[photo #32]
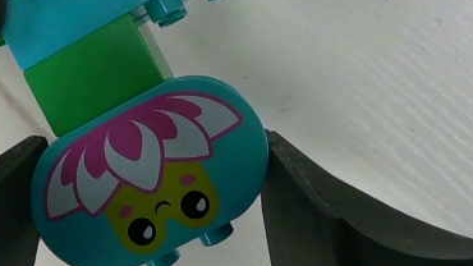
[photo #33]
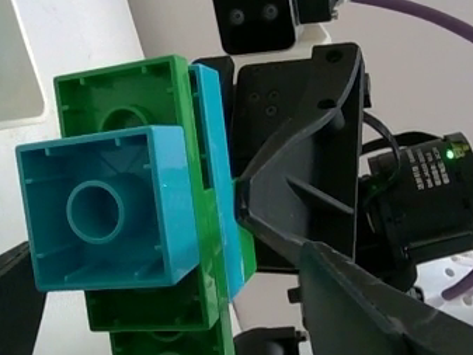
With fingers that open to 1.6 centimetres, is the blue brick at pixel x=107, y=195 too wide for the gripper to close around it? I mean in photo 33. yes
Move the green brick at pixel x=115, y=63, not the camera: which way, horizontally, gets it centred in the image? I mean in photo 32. right
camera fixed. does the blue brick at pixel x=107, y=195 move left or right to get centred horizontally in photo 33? right
